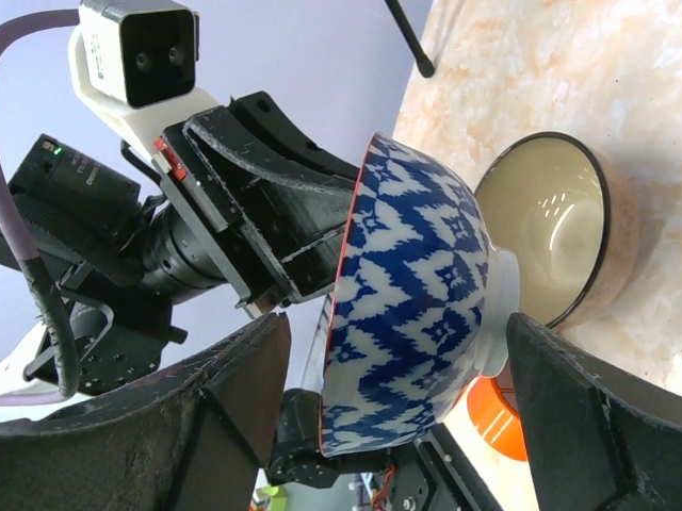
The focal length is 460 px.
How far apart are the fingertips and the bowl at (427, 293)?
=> 3.0cm.
